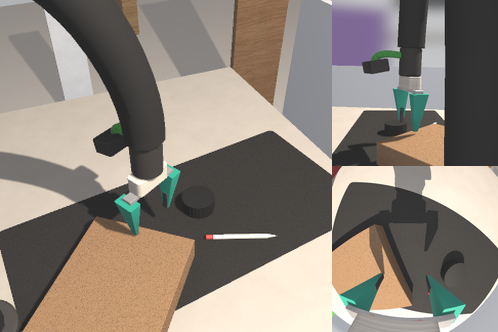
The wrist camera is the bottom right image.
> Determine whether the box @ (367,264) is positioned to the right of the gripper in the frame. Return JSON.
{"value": false}
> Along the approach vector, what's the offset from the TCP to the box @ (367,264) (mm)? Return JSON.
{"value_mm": 5}
